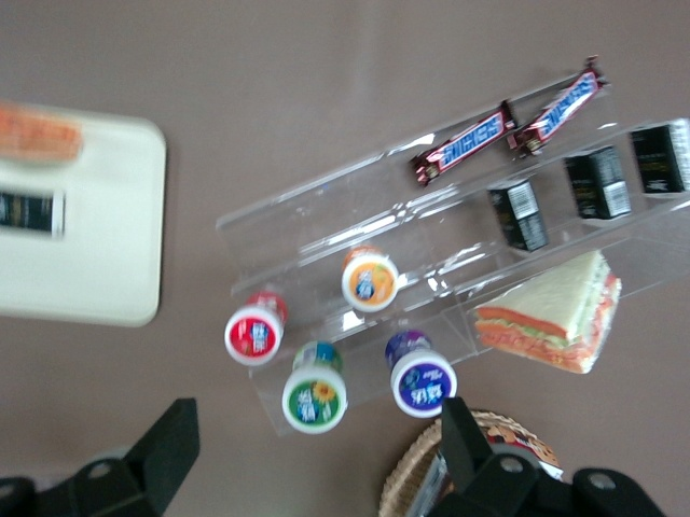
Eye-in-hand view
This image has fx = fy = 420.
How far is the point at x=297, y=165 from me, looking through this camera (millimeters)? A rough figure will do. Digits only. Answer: 547
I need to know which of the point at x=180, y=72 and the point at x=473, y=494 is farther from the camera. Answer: point at x=180, y=72
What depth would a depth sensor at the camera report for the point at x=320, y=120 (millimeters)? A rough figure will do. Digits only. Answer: 540
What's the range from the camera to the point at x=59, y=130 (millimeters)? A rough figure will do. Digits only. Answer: 505
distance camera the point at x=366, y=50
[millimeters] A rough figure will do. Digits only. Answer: 528
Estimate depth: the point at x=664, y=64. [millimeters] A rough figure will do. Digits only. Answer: 539
